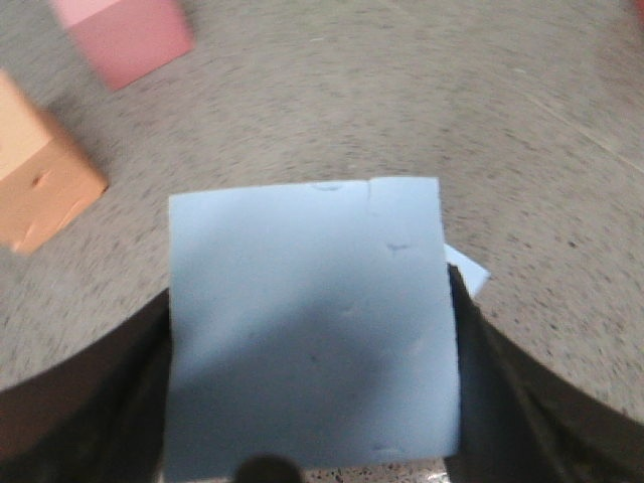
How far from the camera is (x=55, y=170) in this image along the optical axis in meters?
0.26

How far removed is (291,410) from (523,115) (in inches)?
10.20

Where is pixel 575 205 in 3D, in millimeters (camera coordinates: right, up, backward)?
(140, 9, -277)

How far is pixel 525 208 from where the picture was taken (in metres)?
0.28

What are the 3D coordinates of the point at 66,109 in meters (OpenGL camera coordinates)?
(-0.165, 0.072, -0.324)

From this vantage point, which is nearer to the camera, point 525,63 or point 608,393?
point 608,393

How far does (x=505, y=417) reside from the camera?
83 mm

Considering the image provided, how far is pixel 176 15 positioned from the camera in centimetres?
30.3

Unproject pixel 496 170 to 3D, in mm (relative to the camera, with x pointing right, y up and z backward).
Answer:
(101, 29, -288)

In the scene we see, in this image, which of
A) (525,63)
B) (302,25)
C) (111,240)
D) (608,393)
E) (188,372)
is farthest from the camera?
(302,25)

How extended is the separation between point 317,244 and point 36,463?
0.195ft

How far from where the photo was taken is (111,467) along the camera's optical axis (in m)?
0.08

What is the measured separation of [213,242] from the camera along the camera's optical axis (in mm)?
102

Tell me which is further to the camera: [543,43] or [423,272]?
[543,43]

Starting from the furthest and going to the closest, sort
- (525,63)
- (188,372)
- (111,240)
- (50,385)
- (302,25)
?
(302,25), (525,63), (111,240), (188,372), (50,385)

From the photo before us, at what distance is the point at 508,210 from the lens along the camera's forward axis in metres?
0.28

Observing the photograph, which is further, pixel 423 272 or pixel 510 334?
pixel 510 334

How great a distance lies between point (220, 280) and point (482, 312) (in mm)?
195

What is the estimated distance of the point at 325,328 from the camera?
0.327 ft

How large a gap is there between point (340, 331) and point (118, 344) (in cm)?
4.1

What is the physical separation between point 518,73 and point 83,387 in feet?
1.00

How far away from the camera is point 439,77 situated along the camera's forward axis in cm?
31.3
